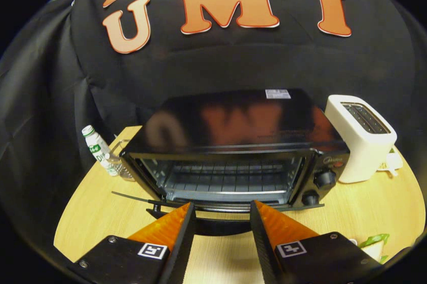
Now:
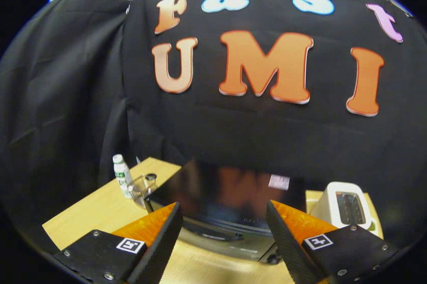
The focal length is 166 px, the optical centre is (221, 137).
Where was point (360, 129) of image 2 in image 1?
[339, 47]
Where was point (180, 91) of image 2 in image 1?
[140, 47]
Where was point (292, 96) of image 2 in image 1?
[260, 22]
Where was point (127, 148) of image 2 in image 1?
[101, 127]
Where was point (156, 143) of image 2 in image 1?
[130, 111]
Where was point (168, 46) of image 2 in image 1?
[119, 12]
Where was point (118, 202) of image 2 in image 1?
[107, 184]
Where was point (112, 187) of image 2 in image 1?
[96, 170]
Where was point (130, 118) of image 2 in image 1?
[96, 96]
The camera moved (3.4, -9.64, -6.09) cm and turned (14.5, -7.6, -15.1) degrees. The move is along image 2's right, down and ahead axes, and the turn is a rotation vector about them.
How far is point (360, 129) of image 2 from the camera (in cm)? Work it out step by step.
Match in image 1: (339, 47)
Lens distortion: too large to triangulate
Estimated depth ≈ 46.8 cm
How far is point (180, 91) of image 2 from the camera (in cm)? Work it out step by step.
Match in image 1: (140, 47)
Lens distortion: too large to triangulate
Estimated depth ≈ 75.1 cm
